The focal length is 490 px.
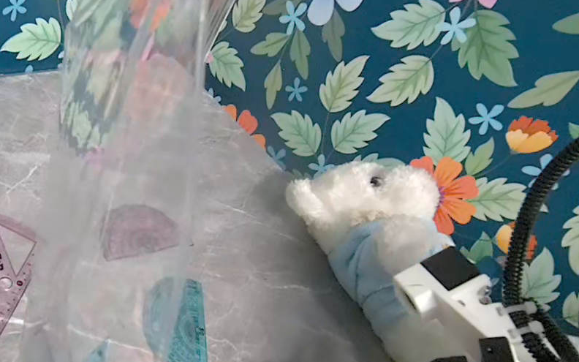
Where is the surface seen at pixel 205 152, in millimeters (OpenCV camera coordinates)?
(-101, -32, 598)

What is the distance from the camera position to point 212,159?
23.45 inches

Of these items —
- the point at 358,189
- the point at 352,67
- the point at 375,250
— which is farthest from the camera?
the point at 352,67

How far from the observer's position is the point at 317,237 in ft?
1.832

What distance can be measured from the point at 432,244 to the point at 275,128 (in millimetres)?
331

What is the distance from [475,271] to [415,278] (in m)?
0.036

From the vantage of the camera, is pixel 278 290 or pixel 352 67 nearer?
pixel 278 290

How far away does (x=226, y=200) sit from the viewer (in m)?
0.557

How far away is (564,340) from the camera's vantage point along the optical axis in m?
0.331

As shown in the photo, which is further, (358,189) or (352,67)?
(352,67)

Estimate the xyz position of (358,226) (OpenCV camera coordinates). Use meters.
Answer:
(0.059, 0.043, 0.519)

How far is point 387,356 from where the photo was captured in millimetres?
529

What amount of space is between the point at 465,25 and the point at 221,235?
12.68 inches

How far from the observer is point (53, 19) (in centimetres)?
52.4

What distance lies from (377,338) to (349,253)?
0.089m

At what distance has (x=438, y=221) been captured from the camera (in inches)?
26.58

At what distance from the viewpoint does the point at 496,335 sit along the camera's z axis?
357mm

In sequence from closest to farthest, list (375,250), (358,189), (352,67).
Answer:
(375,250)
(358,189)
(352,67)

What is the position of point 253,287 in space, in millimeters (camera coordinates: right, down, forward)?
(-35, 96, 485)

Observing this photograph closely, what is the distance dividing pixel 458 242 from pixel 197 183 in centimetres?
31.8

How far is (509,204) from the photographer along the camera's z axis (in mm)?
637

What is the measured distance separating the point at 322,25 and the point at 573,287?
38.1 centimetres
